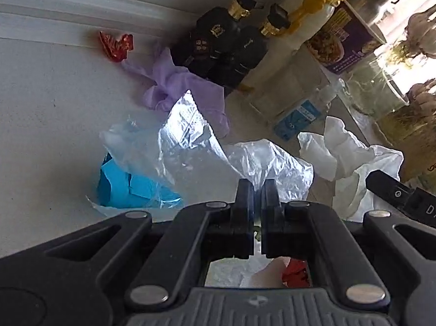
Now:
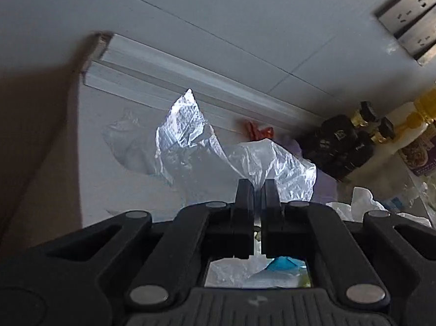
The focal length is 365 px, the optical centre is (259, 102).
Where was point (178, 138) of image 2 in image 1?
moved
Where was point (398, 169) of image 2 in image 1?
[308, 67]
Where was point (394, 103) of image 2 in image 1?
out of view
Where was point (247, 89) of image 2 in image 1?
out of view
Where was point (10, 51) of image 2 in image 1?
out of view
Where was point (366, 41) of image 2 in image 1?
out of view
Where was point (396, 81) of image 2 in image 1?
out of view
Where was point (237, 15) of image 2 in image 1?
out of view
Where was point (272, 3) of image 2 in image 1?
out of view
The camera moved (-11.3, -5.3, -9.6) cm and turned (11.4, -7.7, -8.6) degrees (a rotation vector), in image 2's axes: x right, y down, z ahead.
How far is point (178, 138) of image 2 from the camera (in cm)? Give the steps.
Same point in image 1: it moved, so can't triangulate
Depth: about 15.4 cm
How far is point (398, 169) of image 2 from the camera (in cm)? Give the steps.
Same point in image 1: (308, 67)
Lens distortion: too large to triangulate
Depth: about 66.8 cm
